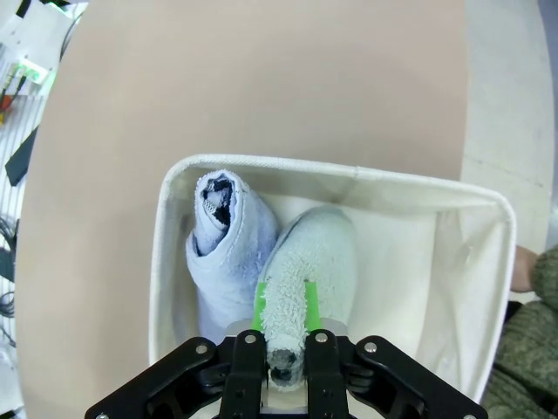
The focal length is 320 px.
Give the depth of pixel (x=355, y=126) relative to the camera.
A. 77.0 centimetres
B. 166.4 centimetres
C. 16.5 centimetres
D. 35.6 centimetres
D
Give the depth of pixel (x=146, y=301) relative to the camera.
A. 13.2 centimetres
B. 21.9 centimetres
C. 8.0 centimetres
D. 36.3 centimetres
D
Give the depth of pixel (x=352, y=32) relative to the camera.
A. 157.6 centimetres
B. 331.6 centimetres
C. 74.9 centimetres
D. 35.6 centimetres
D
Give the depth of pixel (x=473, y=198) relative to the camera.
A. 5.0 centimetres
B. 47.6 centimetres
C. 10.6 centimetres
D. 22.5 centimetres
D
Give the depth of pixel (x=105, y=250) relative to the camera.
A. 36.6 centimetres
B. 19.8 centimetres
A
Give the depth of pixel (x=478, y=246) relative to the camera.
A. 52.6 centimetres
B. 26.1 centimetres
B
